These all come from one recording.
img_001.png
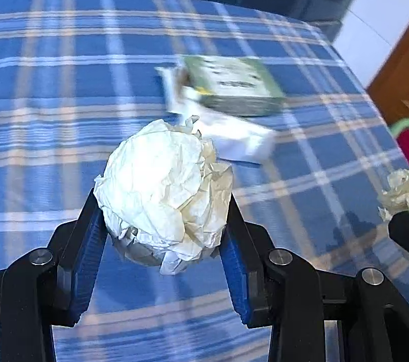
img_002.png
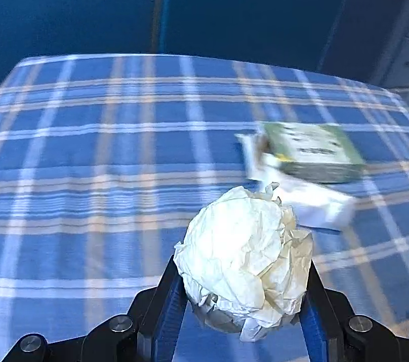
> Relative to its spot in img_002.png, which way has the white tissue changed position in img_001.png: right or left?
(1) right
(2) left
(2)
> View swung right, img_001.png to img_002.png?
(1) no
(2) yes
(1)
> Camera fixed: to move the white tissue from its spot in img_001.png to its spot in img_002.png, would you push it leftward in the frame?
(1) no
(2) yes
(1)
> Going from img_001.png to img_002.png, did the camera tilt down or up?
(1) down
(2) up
(2)
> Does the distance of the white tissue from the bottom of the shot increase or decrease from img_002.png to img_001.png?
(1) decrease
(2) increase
(2)
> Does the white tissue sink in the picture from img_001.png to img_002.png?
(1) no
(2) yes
(2)
